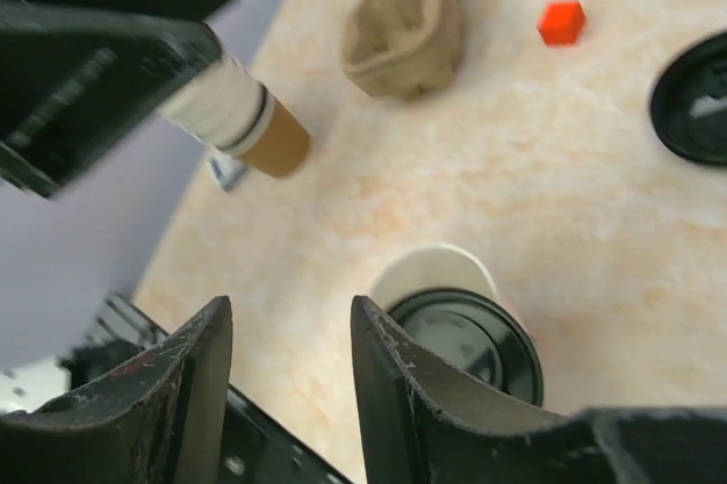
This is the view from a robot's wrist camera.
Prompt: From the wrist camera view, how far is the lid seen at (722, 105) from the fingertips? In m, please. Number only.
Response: 0.33

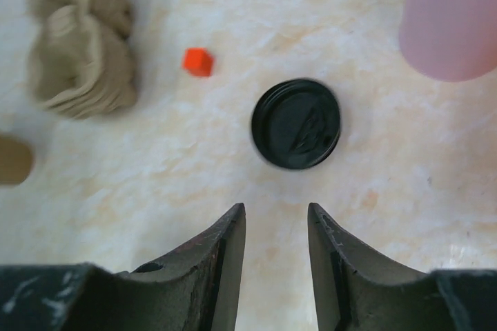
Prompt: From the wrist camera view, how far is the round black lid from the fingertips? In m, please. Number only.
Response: 0.17

